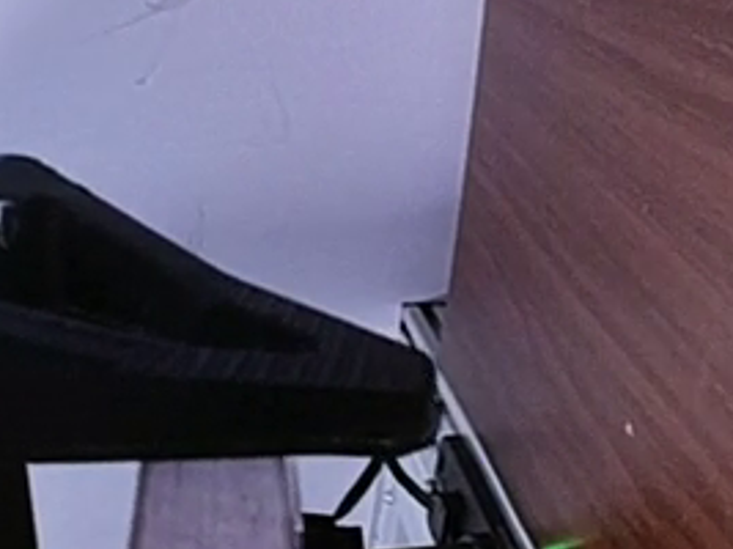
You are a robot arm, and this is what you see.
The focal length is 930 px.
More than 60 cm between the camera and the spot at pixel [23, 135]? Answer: No.
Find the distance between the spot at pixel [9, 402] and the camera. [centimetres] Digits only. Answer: 9.6
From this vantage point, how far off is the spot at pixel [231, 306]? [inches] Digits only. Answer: 4.8
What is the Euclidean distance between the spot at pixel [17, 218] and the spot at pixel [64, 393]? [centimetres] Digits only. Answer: 4.2
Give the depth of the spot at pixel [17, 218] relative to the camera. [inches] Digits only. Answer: 5.1
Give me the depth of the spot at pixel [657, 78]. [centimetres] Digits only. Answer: 31.3
